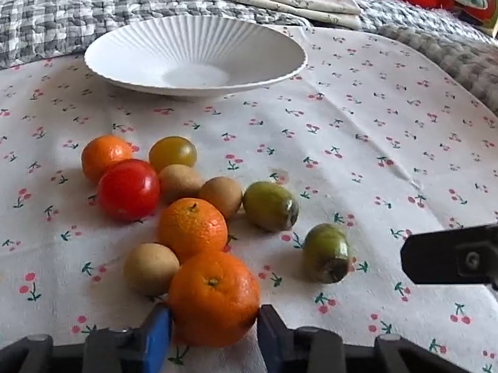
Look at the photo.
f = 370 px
To grasp the red tomato near (x=129, y=188), the gripper must open about thirty-seven millimetres.
The red tomato near (x=129, y=188) appears at a camera distance of two hundred eleven millimetres.
